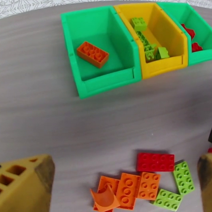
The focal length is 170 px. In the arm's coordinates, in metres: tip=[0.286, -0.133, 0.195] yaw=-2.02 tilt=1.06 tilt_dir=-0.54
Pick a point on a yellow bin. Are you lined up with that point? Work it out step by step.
Yellow bin: pixel (162, 66)
Where the gripper would land if it went straight down: (105, 174)
Error right in the picture ≈ 0.104 m
Error up in the picture ≈ 0.201 m
Picture right, in the arm's axes = (cos(yaw), sin(yaw)) = (cos(-2.02), sin(-2.02)) = (-0.434, -0.901)
Picture up, in the arm's axes = (-sin(yaw), cos(yaw)) = (0.901, -0.434)
Move = error right × picture right + error up × picture up = 0.104 × (-0.434, -0.901) + 0.201 × (0.901, -0.434) = (0.136, -0.181) m
Target = tip + move = (0.286, -0.133) + (0.136, -0.181) = (0.422, -0.314) m
Length of the move = √(0.136² + (-0.181)²) = 0.226 m
Lined up (within 0.02 m)? 0.226 ≥ 0.02, so no
